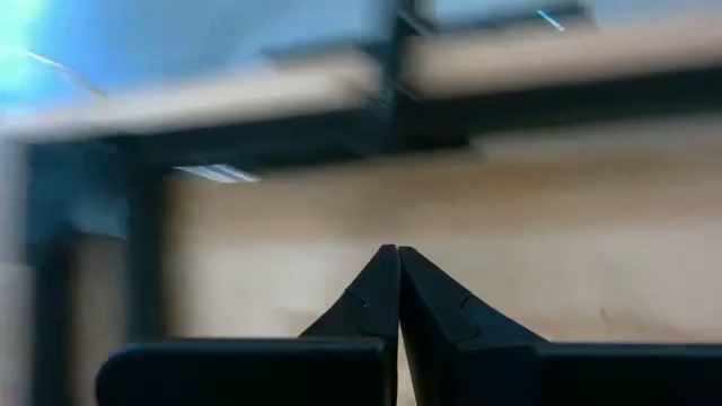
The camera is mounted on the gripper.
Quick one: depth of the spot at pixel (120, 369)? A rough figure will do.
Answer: 4 centimeters
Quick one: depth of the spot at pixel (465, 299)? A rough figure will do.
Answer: 7 centimeters
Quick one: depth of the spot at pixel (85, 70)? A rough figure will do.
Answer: 20 centimeters
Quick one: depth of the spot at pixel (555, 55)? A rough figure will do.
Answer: 14 centimeters
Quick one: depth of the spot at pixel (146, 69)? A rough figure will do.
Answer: 19 centimeters
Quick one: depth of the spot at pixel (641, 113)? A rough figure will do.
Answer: 14 centimeters
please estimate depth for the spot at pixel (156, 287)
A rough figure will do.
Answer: 18 centimeters
